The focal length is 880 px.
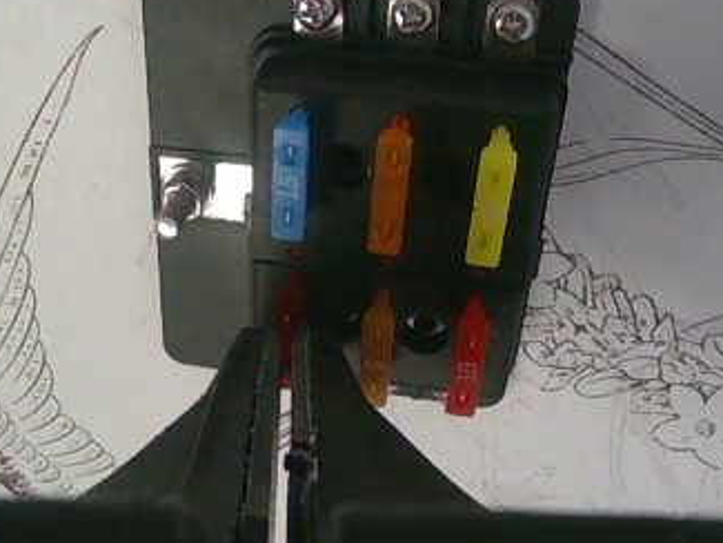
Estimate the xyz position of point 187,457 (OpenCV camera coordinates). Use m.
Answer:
(-0.018, 0.019, 0.088)

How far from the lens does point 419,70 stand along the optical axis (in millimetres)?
139

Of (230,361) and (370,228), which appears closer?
(230,361)

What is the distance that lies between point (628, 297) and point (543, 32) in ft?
0.18

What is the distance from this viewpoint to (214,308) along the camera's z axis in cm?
17.4

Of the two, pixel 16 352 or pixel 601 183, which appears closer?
pixel 601 183

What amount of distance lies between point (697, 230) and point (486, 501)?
0.08 m

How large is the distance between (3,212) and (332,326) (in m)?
0.07

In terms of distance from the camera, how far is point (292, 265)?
0.15 meters

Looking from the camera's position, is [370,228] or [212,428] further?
[370,228]

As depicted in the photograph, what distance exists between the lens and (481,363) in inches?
6.17

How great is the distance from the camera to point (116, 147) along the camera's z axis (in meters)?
0.16

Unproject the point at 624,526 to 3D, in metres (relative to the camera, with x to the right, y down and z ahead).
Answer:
(0.010, 0.010, 0.035)

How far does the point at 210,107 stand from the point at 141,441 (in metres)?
0.09

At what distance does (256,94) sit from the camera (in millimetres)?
140

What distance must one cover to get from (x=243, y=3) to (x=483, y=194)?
5.0cm

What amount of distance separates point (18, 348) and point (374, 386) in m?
0.09

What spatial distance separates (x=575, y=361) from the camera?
0.18 meters

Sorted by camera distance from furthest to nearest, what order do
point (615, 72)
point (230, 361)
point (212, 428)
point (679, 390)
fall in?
point (679, 390)
point (615, 72)
point (230, 361)
point (212, 428)

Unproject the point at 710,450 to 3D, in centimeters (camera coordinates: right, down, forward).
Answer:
(7.1, 3.6, 18.5)

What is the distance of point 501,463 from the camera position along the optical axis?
0.19 m

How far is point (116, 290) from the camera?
182 millimetres

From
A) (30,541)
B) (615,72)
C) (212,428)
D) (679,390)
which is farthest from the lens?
(679,390)
